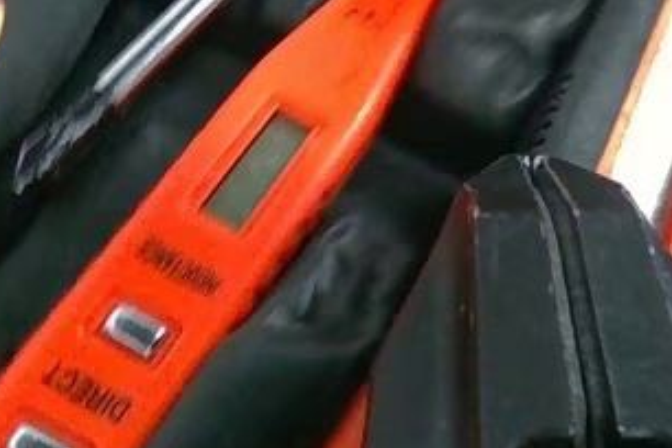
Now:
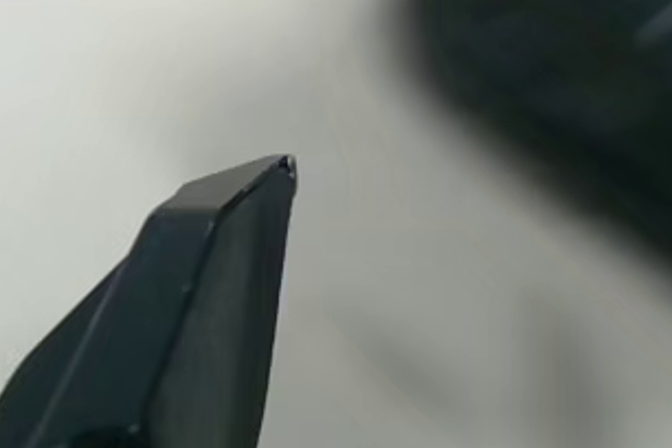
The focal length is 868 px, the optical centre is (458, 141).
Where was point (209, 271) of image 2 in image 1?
on the gripper
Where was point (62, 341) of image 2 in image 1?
on the gripper
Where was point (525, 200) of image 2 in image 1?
out of view
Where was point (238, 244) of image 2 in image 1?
on the gripper
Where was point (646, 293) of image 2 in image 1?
out of view
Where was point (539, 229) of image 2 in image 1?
out of view
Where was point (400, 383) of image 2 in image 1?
out of view
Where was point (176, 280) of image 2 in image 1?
on the gripper
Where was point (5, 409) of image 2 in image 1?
on the gripper
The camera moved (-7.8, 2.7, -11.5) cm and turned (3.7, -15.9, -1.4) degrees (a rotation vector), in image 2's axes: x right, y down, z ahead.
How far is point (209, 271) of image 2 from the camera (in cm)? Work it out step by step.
In image 1: it moves with the camera, so can't triangulate
Estimated depth ≈ 7.1 cm
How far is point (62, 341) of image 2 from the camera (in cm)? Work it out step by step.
In image 1: it moves with the camera, so can't triangulate
Estimated depth ≈ 6.4 cm
